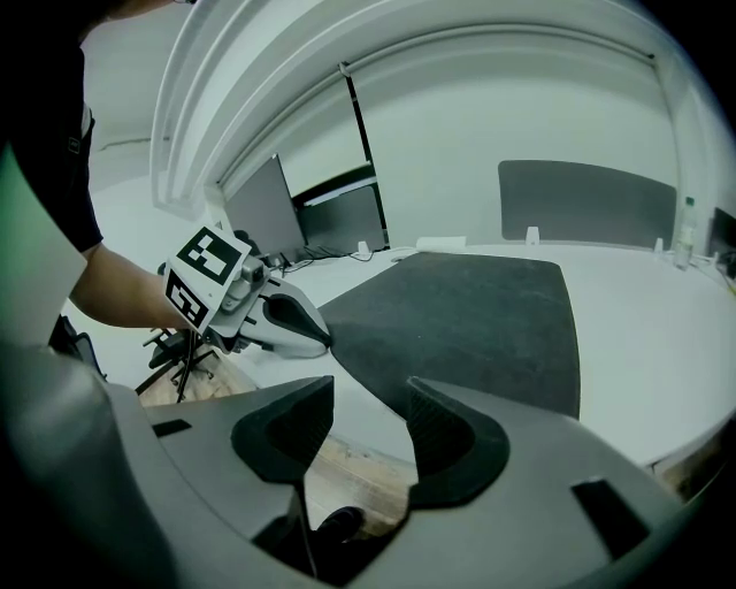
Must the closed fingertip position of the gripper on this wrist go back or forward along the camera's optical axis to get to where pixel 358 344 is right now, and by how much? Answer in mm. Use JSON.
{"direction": "forward", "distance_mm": 120}

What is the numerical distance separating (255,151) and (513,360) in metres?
1.837

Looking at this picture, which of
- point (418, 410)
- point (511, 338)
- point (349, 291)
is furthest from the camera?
point (349, 291)

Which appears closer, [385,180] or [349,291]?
[349,291]

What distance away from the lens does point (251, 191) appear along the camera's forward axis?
2.020ft

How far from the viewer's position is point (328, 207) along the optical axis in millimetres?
664

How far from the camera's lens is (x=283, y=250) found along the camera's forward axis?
70.6 cm

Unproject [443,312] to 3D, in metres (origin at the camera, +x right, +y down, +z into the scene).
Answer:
(0.108, 0.028, 0.246)

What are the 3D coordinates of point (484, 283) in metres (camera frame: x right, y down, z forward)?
(0.212, -0.018, 0.289)

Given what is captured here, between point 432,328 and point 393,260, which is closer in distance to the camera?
point 432,328

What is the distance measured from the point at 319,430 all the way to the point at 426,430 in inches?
2.22

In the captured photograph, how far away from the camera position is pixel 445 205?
0.711 metres

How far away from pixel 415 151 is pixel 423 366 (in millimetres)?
879

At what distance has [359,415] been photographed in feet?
0.457

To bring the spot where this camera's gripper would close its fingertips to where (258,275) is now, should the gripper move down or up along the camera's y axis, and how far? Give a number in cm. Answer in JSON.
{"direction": "up", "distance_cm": 7.4}

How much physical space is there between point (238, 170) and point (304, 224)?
1.302 m

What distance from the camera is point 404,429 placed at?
119 mm

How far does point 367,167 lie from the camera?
2.603ft

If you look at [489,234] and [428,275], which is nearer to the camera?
[428,275]

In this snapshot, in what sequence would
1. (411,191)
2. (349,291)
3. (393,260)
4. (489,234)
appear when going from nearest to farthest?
(349,291)
(393,260)
(489,234)
(411,191)

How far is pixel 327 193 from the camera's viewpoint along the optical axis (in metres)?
1.020

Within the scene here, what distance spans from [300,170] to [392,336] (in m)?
1.224

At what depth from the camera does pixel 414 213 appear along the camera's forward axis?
0.793 m

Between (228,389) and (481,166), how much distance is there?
2.216m

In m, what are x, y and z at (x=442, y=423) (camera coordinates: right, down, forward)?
(0.031, 0.056, 0.061)

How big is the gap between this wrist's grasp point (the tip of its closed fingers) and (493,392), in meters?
0.122

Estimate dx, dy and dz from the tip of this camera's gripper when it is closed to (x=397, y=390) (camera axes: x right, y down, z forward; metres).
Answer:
(0.033, 0.041, 0.047)
